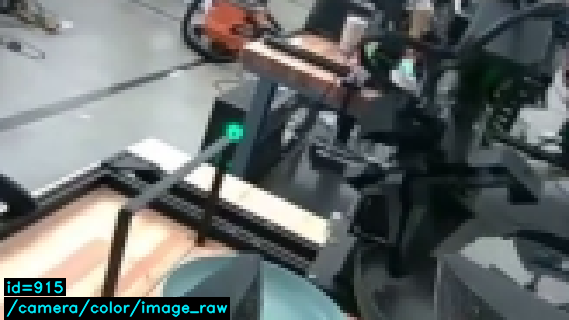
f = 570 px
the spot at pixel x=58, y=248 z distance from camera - 0.63m
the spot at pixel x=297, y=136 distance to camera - 2.84m
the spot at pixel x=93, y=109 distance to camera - 3.03m
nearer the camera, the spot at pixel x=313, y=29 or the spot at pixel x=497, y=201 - the spot at pixel x=497, y=201
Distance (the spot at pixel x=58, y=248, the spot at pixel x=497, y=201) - 0.46m
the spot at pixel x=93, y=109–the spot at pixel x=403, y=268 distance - 2.82m
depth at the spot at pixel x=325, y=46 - 2.04m
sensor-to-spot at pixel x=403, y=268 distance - 0.46m
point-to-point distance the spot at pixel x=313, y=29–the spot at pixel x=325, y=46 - 0.24m
